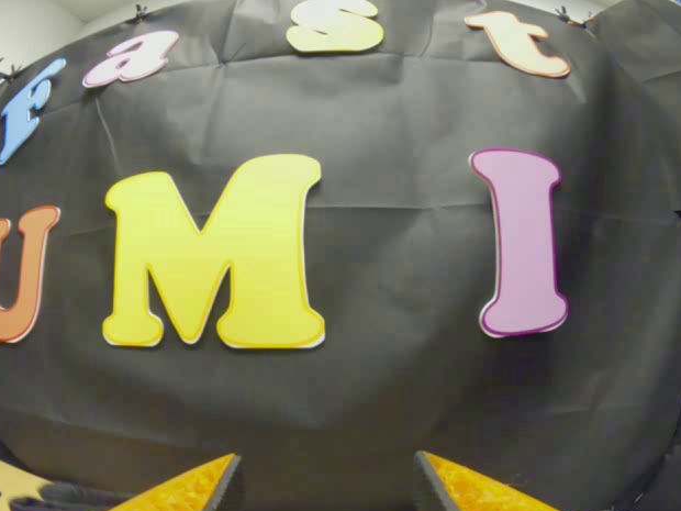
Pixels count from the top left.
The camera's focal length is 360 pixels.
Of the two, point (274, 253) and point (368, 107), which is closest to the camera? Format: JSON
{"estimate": "point (274, 253)"}

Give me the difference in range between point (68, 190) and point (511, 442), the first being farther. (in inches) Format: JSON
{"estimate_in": 4.0}

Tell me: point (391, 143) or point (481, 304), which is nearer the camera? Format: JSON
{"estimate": "point (481, 304)"}

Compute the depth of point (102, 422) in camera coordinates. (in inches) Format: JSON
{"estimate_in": 17.1}

